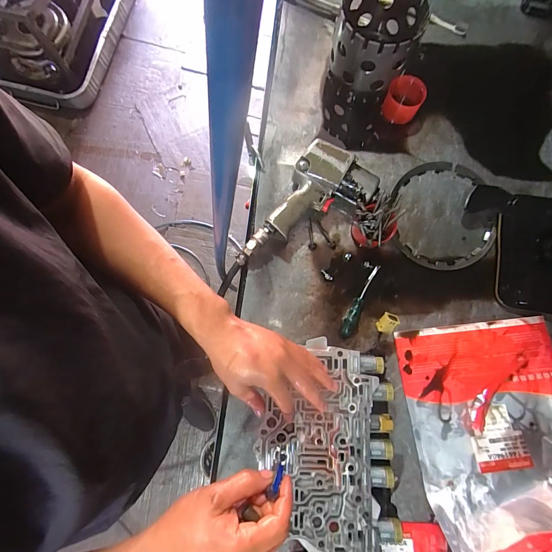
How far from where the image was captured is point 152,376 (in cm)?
34.4

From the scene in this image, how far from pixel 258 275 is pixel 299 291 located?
0.08 meters

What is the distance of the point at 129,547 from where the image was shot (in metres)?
0.28

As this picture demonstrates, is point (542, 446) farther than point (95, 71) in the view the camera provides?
No

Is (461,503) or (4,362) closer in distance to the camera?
(4,362)

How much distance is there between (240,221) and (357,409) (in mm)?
1132

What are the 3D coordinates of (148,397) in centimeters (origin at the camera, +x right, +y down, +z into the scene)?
(-13.1, 12.5, 33.3)

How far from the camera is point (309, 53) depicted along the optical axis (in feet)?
2.09

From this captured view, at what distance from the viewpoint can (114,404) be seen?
0.935 ft

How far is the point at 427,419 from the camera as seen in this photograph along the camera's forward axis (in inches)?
20.15

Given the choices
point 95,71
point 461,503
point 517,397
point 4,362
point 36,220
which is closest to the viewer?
point 4,362

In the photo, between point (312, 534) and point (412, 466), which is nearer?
point (312, 534)

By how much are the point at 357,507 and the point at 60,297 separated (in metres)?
0.41

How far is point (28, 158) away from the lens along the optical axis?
9.95 inches

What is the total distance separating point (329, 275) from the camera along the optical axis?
0.56 meters

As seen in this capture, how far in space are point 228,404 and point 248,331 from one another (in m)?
0.18

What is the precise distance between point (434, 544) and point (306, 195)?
56.3 centimetres

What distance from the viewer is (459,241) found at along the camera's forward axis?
58.8cm

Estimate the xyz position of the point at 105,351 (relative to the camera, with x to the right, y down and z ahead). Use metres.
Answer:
(-0.148, 0.065, 0.280)

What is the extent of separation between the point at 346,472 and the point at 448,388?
9.07 inches

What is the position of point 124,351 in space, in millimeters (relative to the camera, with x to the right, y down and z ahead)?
(-144, 71, 306)

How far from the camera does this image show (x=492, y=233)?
58.3 centimetres

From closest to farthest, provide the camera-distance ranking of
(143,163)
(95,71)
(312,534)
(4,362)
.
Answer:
(4,362) → (312,534) → (143,163) → (95,71)
